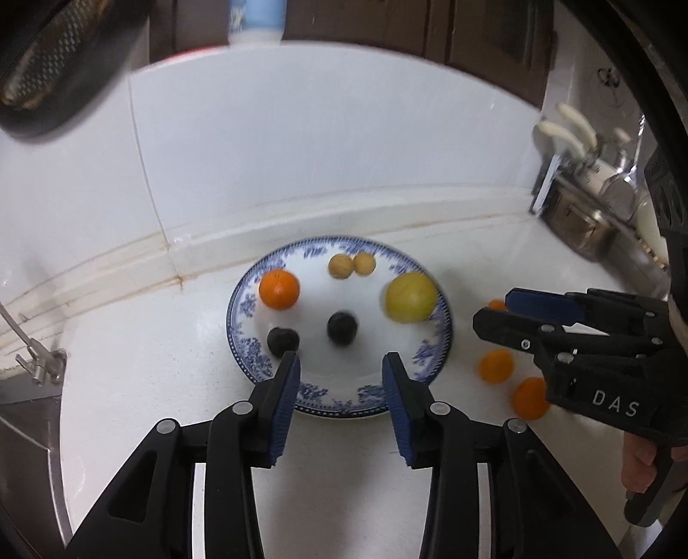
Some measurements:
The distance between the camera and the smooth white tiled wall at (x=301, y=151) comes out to 255 mm.
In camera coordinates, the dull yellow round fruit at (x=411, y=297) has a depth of 227 mm.
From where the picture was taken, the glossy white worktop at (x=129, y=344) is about 211 mm away.
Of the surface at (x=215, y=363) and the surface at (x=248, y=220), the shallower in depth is the surface at (x=215, y=363).
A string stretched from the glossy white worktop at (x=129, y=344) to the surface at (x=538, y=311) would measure 362 mm.
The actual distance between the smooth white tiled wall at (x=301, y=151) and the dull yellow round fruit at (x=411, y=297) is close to 191 mm.
